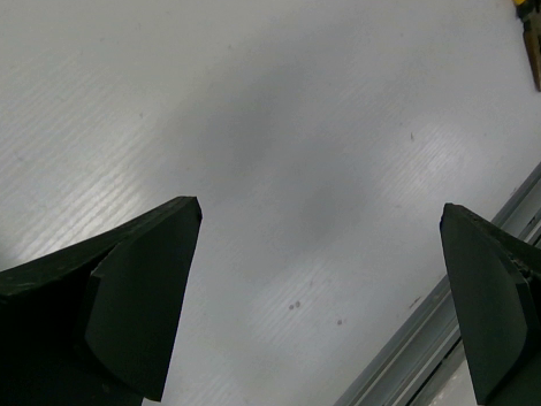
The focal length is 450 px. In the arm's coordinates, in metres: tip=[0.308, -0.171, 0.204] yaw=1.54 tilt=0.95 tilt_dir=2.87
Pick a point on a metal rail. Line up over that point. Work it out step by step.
Metal rail: pixel (418, 359)
Going straight down, the gripper lands at: (243, 191)
Error right in the image ≈ 0.151 m
Error up in the image ≈ -0.144 m
Image right, in the arm's axes = (cos(yaw), sin(yaw)) = (cos(1.54), sin(1.54)) = (0.031, 1.000)
Image up, in the arm's axes = (-sin(yaw), cos(yaw)) = (-1.000, 0.031)
Move = error right × image right + error up × image up = 0.151 × (0.031, 1.000) + (-0.144) × (-1.000, 0.031) = (0.149, 0.147) m
New position = tip + move = (0.308, -0.171) + (0.149, 0.147) = (0.457, -0.024) m
Distance to move = √(0.149² + 0.147²) = 0.209 m
Lined up before moving (within 0.02 m)? 0.209 ≥ 0.02, so no
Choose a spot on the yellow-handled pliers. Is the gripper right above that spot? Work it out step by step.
Yellow-handled pliers: pixel (533, 2)
Going straight down, the gripper lands at: (243, 191)
Error right in the image ≈ 0.251 m
Error up in the image ≈ 0.168 m
Image right, in the arm's axes = (cos(yaw), sin(yaw)) = (cos(1.54), sin(1.54)) = (0.031, 1.000)
Image up, in the arm's axes = (-sin(yaw), cos(yaw)) = (-1.000, 0.031)
Move = error right × image right + error up × image up = 0.251 × (0.031, 1.000) + 0.168 × (-1.000, 0.031) = (-0.160, 0.256) m
New position = tip + move = (0.308, -0.171) + (-0.160, 0.256) = (0.148, 0.085) m
Distance to move = √((-0.160)² + 0.256²) = 0.302 m
Lined up (within 0.02 m)? 0.302 ≥ 0.02, so no
